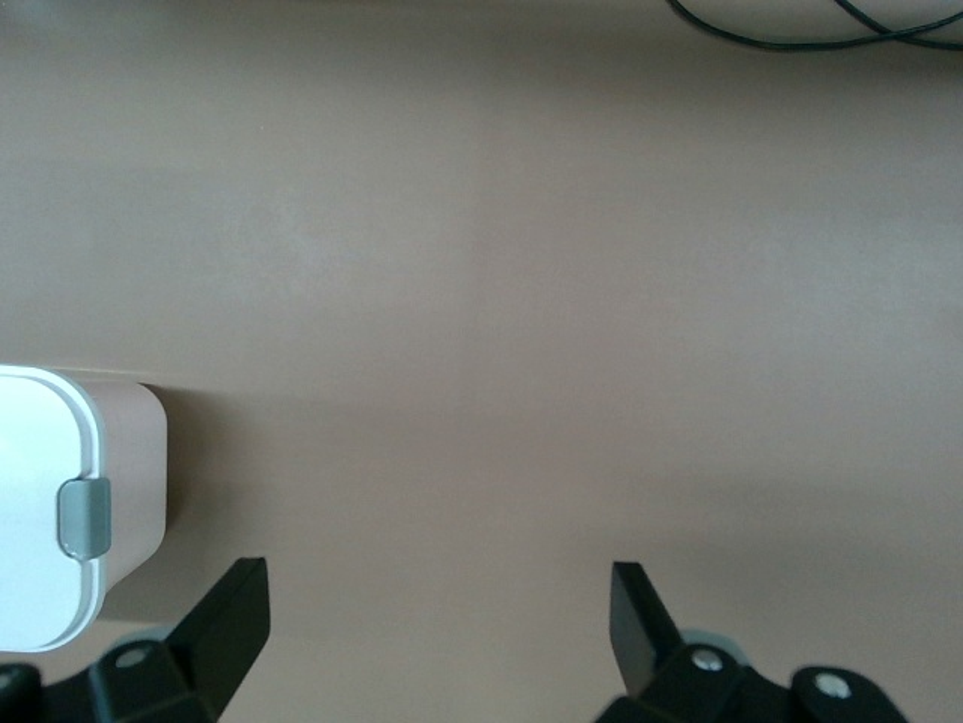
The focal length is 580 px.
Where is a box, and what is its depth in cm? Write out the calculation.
Position in the image: (60, 503)
Endpoints: (83, 381), (83, 630)
Span in pixels = 630 - 381 = 249 px
Physical span: about 20.4 cm
Depth = focal length * physical span / span in pixels = 580 * 20.4 / 249 = 47.5 cm
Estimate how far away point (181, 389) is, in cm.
61.3
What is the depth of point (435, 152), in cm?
58.4
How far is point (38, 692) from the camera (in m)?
0.102
